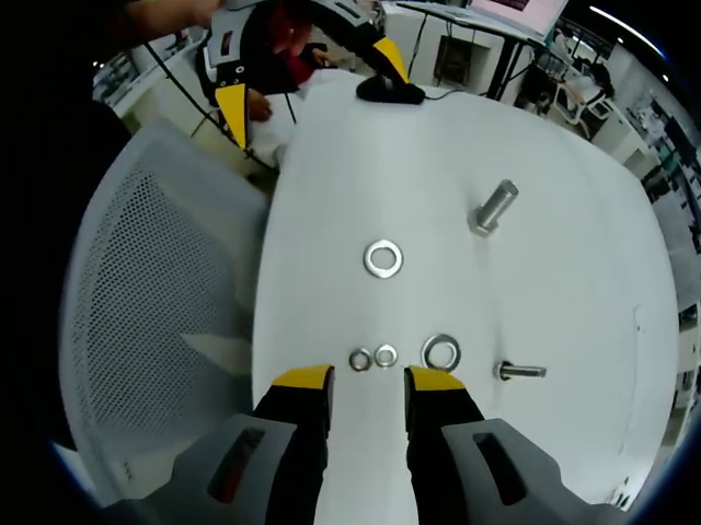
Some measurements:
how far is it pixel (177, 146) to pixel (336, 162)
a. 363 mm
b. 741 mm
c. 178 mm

c.

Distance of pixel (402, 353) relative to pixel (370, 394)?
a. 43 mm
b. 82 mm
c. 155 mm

a.

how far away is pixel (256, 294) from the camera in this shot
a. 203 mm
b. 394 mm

a.

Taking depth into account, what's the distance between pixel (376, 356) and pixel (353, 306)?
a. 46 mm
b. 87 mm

a.

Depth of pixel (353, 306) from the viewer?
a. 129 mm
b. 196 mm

b.

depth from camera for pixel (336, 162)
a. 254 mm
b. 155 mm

a.

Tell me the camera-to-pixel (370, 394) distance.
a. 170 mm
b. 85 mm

a.

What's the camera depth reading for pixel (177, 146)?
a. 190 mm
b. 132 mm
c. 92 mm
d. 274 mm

b.

